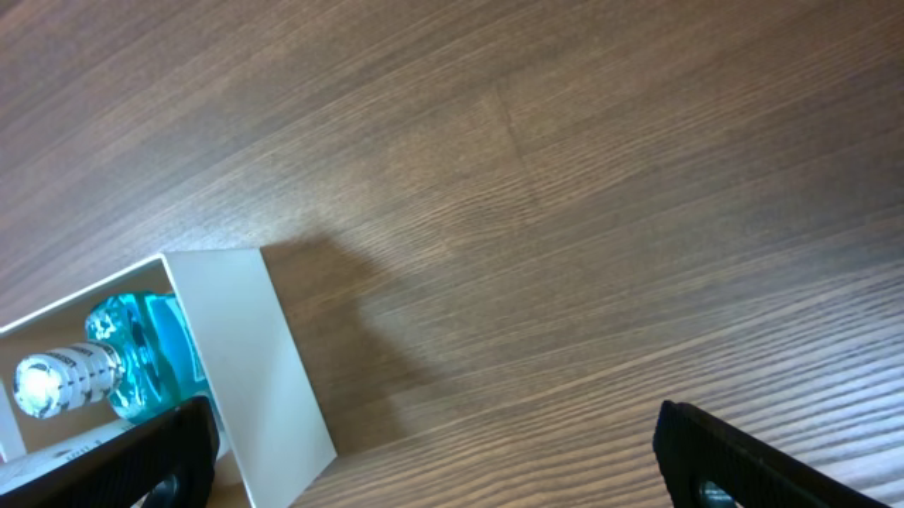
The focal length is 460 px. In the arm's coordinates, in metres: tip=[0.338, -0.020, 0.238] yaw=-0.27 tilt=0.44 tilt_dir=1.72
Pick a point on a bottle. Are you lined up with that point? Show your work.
Bottle: pixel (133, 366)
Where the gripper would land: (512, 290)
Error right in the image ~ -0.201 m
Error up in the image ~ -0.035 m
Image right, in the arm's axes = (cos(yaw), sin(yaw)) = (cos(-0.27), sin(-0.27)) = (0.964, -0.267)
Image up, in the arm's axes = (-sin(yaw), cos(yaw)) = (0.267, 0.964)
Move = error right * image right + error up * image up = -0.201 * (0.964, -0.267) + (-0.035) * (0.267, 0.964) = (-0.203, 0.020) m
Target = tip + move = (0.338, -0.020) + (-0.203, 0.020) = (0.135, 0.000) m
Distance to move = sqrt((-0.203)**2 + 0.020**2) = 0.204 m
Lined up (within 0.02 m)? 0.204 >= 0.02, so no
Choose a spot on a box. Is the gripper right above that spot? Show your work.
Box: pixel (277, 450)
Where the gripper would land: (512, 290)
Error right in the image ~ -0.153 m
Error up in the image ~ -0.108 m
Image right, in the arm's axes = (cos(yaw), sin(yaw)) = (cos(-0.27), sin(-0.27)) = (0.964, -0.267)
Image up, in the arm's axes = (-sin(yaw), cos(yaw)) = (0.267, 0.964)
Move = error right * image right + error up * image up = -0.153 * (0.964, -0.267) + (-0.108) * (0.267, 0.964) = (-0.176, -0.063) m
Target = tip + move = (0.338, -0.020) + (-0.176, -0.063) = (0.162, -0.083) m
Distance to move = sqrt((-0.176)**2 + (-0.063)**2) = 0.187 m
Lined up (within 0.02 m)? 0.187 >= 0.02, so no
